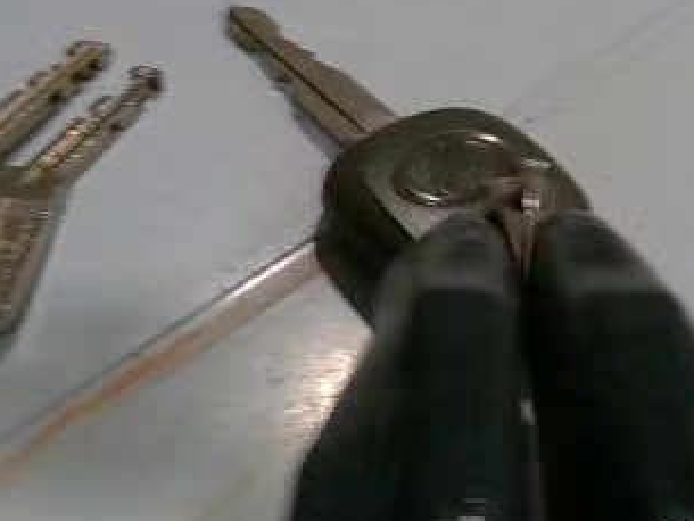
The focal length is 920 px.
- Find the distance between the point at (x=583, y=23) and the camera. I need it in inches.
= 6.6
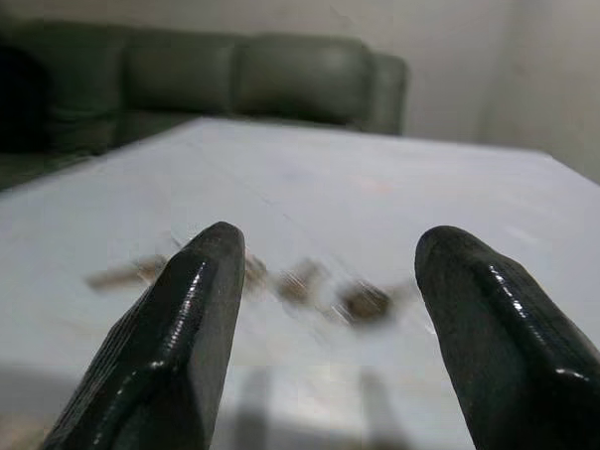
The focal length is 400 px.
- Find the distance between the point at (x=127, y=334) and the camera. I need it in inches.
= 2.4
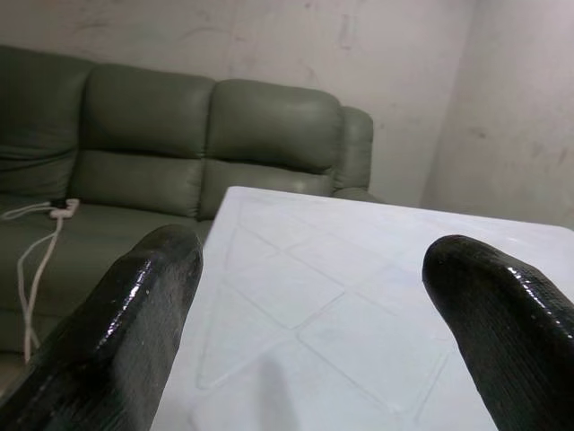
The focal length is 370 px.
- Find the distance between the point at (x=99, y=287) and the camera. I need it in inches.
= 2.6
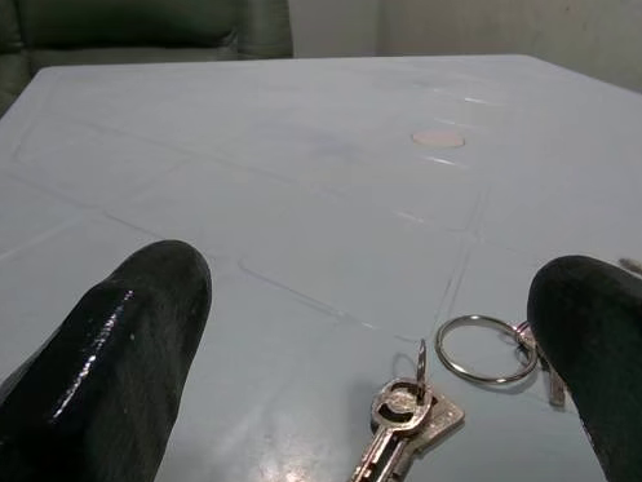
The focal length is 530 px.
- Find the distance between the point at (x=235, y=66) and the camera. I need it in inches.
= 29.8
